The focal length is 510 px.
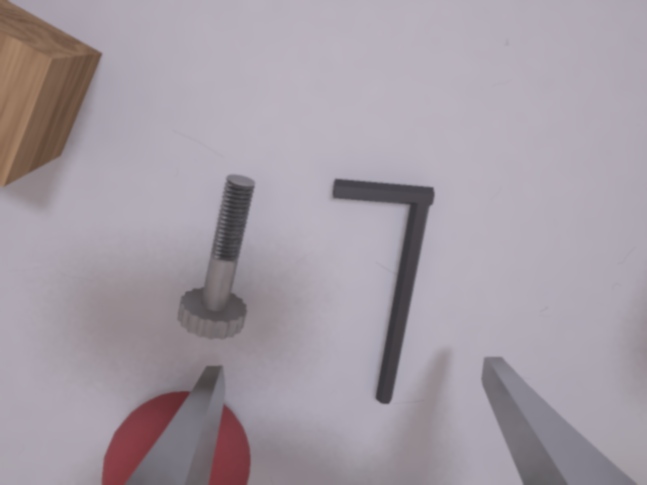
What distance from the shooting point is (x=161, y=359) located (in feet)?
0.535

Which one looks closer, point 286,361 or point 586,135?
point 586,135

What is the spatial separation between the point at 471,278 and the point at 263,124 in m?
0.080

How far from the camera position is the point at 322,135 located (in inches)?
5.49

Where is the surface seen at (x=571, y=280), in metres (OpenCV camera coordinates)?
(0.080, 0.012, 0.163)

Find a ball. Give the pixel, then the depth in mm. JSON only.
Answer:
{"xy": [152, 426], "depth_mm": 139}

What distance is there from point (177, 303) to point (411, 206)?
0.252 feet

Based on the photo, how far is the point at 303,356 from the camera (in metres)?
0.167

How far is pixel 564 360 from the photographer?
175mm

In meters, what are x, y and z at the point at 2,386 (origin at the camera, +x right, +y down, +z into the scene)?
(-0.103, 0.046, 0.163)

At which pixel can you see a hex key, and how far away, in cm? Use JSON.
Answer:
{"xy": [406, 263], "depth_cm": 15.0}

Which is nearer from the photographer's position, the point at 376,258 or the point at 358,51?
the point at 358,51

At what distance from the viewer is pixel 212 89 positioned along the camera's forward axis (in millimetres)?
133

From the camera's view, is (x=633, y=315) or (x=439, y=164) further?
(x=633, y=315)

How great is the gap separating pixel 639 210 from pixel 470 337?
0.212 ft

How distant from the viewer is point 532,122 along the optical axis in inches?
5.59

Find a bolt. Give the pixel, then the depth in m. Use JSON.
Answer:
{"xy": [214, 301], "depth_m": 0.141}

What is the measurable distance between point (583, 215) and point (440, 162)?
0.049 m

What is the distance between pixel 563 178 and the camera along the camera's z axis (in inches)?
5.87

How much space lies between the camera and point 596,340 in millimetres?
172
